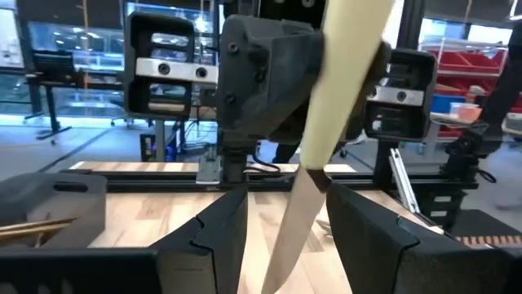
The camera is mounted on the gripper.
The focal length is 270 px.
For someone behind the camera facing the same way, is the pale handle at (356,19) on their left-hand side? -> No.
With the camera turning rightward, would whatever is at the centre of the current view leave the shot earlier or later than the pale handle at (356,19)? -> Earlier.
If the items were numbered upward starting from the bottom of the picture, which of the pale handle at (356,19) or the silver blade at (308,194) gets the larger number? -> The pale handle.
